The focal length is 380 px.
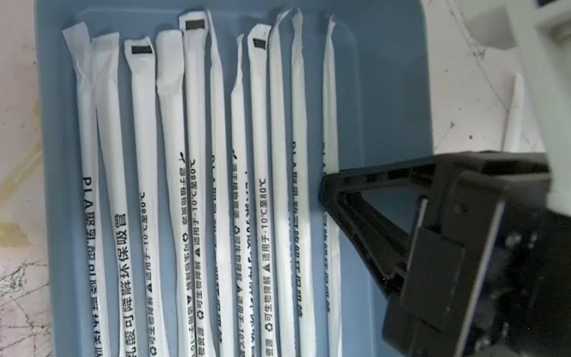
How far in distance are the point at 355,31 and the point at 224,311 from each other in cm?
16.8

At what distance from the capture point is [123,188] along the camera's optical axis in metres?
0.172

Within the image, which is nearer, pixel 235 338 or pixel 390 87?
pixel 235 338

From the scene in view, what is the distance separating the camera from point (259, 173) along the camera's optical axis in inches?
8.13

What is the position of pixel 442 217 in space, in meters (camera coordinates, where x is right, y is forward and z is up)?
(0.051, 0.152, -0.013)

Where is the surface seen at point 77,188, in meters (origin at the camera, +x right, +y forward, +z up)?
(-0.100, 0.166, -0.005)

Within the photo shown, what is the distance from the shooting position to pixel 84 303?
166mm

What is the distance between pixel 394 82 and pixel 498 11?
81 millimetres

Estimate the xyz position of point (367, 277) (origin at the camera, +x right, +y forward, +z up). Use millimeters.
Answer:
(43, 243, -54)

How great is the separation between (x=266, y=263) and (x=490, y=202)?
105 millimetres

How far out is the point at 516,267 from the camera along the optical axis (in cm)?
14.9

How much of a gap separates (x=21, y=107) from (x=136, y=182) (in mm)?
64

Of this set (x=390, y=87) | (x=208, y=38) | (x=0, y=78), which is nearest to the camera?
(x=0, y=78)

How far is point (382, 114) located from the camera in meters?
0.237

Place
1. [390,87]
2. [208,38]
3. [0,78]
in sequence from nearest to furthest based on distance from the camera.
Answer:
[0,78] < [208,38] < [390,87]

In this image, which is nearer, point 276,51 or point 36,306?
point 36,306

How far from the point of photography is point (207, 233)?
0.195 metres

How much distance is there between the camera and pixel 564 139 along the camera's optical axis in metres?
0.140

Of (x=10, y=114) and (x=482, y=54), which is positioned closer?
(x=10, y=114)

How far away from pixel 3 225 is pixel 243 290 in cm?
12.2

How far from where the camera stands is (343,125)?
24.1 centimetres

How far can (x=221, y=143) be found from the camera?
196mm

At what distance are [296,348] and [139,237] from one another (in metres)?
0.106
